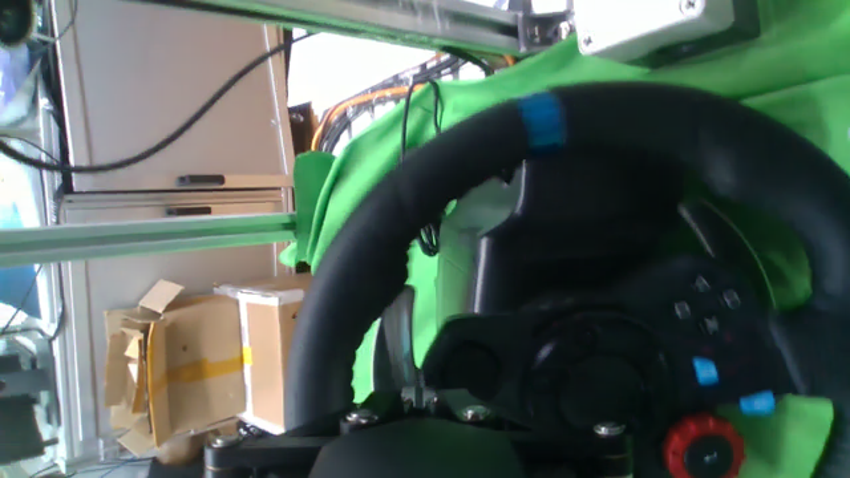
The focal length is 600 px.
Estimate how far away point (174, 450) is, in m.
2.039
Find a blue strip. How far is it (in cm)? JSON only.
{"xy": [541, 120], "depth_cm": 23.5}
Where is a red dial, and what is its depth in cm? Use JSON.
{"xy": [701, 440], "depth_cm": 26.3}
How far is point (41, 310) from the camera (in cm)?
169.3
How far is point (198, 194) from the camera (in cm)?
190.2
